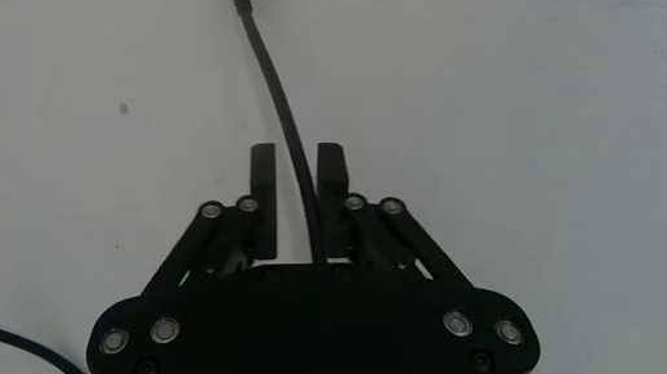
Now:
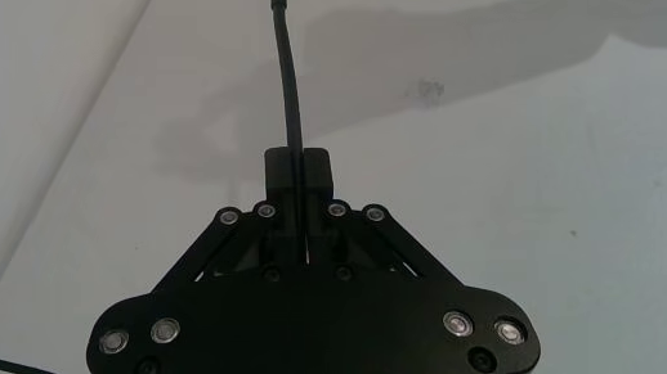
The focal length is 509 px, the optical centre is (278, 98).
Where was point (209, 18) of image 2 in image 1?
out of view
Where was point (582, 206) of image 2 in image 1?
out of view
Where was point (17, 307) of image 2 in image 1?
out of view
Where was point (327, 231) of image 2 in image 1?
on the gripper
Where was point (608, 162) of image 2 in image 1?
out of view
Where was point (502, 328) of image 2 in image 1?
on the gripper
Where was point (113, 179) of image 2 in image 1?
[6, 17]
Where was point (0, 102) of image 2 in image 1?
out of view
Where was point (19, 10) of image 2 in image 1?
out of view
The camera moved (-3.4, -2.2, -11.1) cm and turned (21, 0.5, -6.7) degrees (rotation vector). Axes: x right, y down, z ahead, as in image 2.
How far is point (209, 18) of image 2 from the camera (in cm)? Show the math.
In image 1: out of view, so can't triangulate
Depth by eye ≈ 51.0 cm
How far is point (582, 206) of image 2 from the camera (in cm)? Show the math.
In image 1: out of view, so can't triangulate
Depth by eye ≈ 29.6 cm
